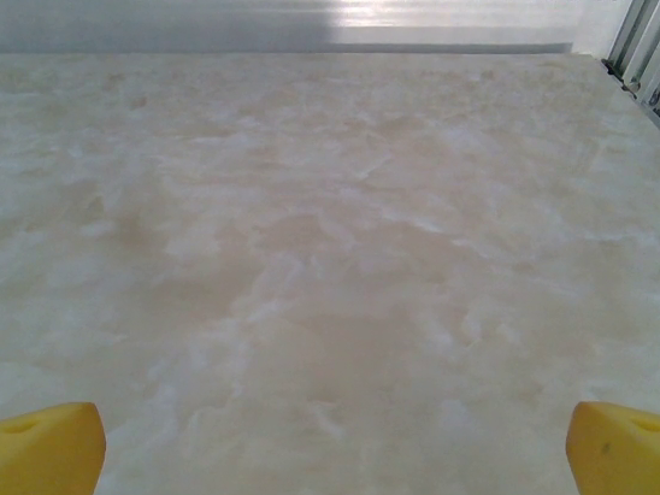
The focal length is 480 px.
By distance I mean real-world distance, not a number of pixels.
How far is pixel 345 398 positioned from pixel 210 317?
0.233 feet

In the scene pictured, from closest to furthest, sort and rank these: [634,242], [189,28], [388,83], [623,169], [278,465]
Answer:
[278,465] → [634,242] → [623,169] → [388,83] → [189,28]

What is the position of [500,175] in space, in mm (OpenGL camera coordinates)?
(104, 44, -289)

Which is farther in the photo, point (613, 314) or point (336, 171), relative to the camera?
point (336, 171)

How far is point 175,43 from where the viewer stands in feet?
1.393

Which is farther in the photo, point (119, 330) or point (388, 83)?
point (388, 83)

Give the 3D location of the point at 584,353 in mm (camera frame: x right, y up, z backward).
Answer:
(110, -46, -202)

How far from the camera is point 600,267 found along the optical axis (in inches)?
9.31

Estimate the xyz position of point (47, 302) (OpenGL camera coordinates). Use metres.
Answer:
(-0.130, -0.026, -0.218)

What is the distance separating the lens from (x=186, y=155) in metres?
0.298

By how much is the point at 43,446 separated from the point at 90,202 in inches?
8.53

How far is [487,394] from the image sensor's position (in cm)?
18.9

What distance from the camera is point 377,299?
0.221 metres

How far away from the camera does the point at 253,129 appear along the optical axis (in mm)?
320

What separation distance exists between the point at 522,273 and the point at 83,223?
0.230m

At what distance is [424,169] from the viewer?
11.47 inches

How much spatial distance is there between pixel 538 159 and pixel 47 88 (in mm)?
357

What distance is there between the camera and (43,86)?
1.172 feet

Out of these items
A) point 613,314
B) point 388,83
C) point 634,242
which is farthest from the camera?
point 388,83

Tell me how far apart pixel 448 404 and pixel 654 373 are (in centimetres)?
9.1

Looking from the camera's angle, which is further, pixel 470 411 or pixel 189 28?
pixel 189 28

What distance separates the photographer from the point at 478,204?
26.9cm

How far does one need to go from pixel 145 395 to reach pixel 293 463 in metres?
0.065
